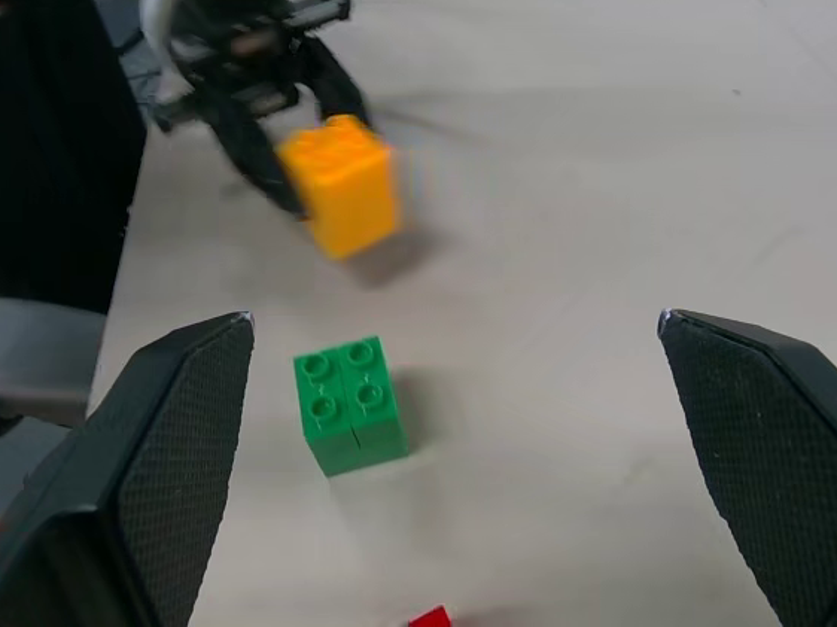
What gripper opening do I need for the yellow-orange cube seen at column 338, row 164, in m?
0.036 m
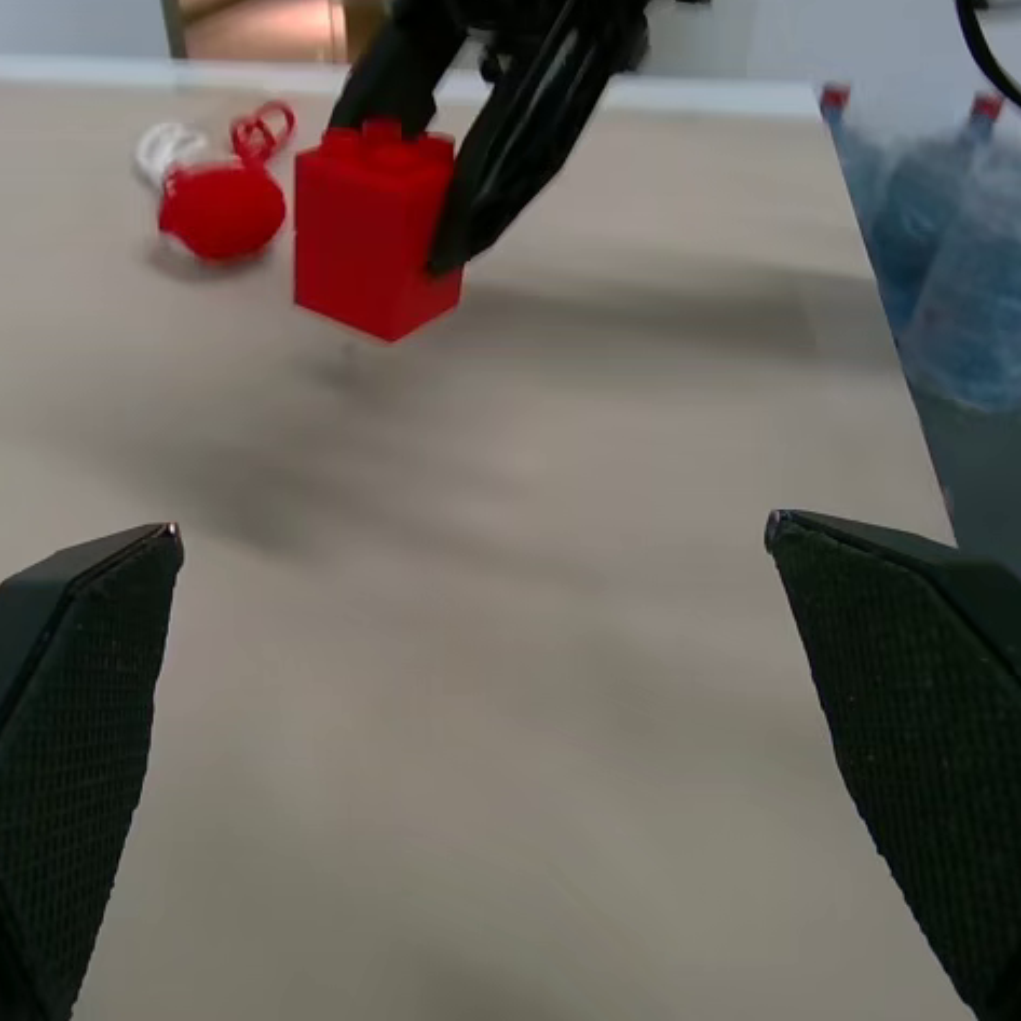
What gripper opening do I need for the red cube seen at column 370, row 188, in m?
0.034 m
